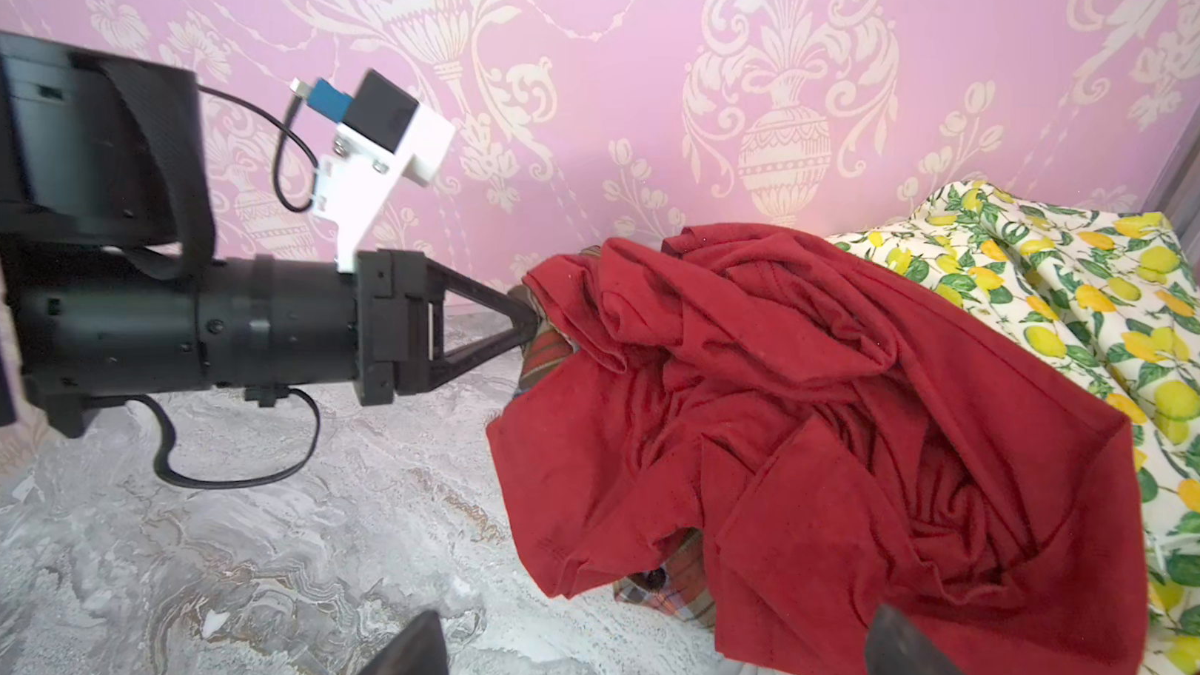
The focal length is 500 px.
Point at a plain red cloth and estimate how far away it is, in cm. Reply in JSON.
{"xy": [778, 401], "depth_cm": 28.6}
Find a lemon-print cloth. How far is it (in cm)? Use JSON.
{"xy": [1079, 280], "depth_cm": 33.2}
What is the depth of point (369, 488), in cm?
43.2
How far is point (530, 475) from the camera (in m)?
0.289
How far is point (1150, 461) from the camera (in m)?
0.264
